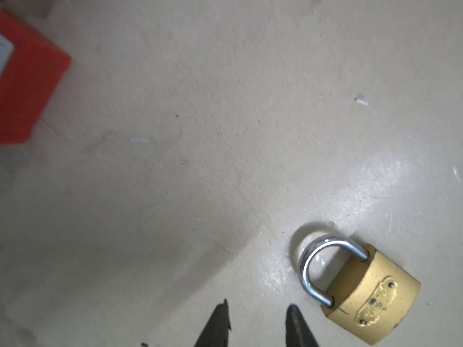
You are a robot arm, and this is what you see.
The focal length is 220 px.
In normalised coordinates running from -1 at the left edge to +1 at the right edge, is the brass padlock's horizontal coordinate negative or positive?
Positive.

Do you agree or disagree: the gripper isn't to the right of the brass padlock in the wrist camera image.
Agree.

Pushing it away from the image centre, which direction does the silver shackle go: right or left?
Right.

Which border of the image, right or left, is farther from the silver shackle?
Left.

